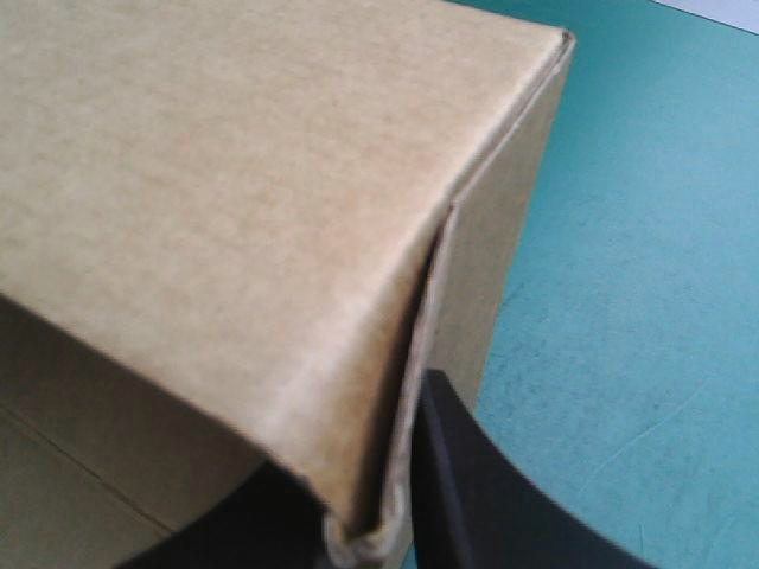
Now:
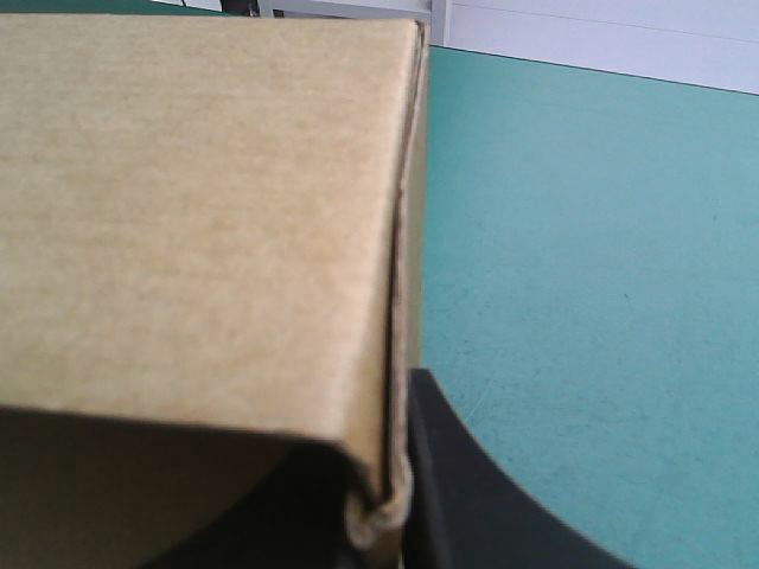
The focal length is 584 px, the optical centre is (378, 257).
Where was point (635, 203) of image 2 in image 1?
out of view
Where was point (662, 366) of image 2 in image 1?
out of view
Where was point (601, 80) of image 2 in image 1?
out of view
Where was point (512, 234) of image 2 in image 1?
[755, 230]
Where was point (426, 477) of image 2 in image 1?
on the gripper
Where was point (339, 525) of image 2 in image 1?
on the gripper
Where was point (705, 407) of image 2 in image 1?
out of view
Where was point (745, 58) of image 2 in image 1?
out of view
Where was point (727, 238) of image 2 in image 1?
out of view
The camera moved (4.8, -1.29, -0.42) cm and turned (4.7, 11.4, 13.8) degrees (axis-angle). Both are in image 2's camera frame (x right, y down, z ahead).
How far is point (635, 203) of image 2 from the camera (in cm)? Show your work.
Match in image 1: out of view, so can't triangulate
Estimated depth ≈ 36.7 cm
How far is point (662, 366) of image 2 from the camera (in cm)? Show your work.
Match in image 1: out of view, so can't triangulate
Estimated depth ≈ 29.3 cm
